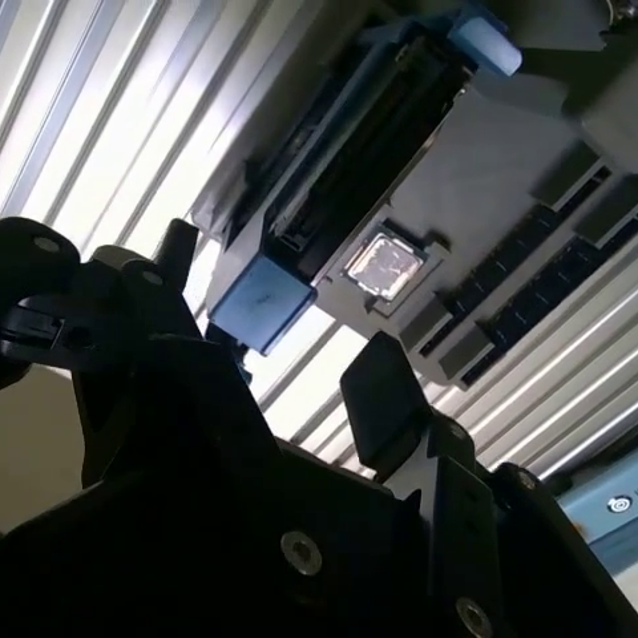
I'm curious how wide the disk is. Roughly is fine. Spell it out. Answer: two centimetres
